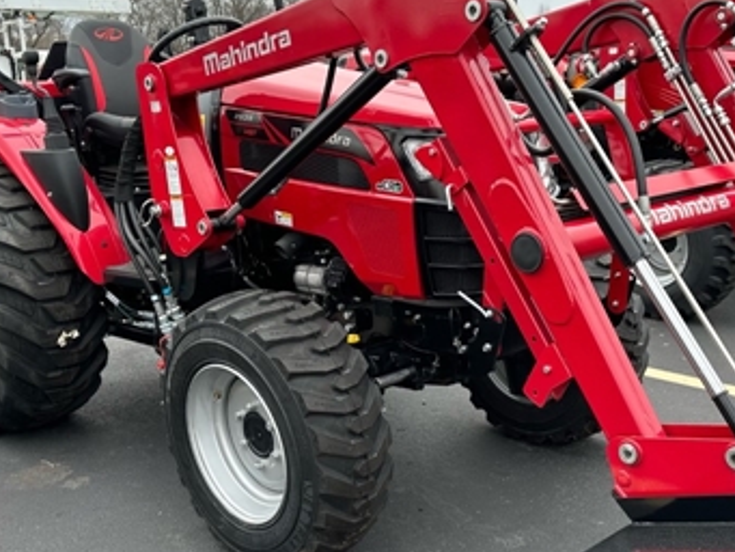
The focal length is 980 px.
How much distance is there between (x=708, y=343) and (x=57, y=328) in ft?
11.4

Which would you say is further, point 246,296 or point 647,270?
point 246,296

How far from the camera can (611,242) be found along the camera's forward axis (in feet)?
7.59

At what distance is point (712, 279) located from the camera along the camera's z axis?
5895 millimetres

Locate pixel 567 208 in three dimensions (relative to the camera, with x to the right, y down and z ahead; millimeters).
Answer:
(689, -233, 3336)

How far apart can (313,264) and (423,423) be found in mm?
1280

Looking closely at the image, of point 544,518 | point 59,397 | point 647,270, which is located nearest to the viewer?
point 647,270

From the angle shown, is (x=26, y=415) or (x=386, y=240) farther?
(x=26, y=415)

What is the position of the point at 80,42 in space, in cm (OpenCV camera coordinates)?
(-122, -100, 426)

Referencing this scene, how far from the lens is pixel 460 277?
299cm

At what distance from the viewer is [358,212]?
10.2 feet

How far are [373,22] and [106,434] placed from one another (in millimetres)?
2545

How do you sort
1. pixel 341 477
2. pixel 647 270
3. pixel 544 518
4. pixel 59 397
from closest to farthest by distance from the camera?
pixel 647 270 < pixel 341 477 < pixel 544 518 < pixel 59 397

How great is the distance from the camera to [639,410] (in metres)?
2.24

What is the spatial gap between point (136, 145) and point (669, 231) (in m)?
2.04

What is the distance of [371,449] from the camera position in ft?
9.17

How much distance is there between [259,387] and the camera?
290 cm

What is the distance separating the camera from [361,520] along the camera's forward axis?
9.24ft

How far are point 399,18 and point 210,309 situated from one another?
1.10 meters

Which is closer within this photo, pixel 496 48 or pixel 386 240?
pixel 496 48

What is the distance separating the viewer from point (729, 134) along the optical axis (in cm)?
329

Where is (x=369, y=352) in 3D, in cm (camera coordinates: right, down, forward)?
(1, 27, 339)

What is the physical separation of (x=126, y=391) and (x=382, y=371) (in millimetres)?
2043
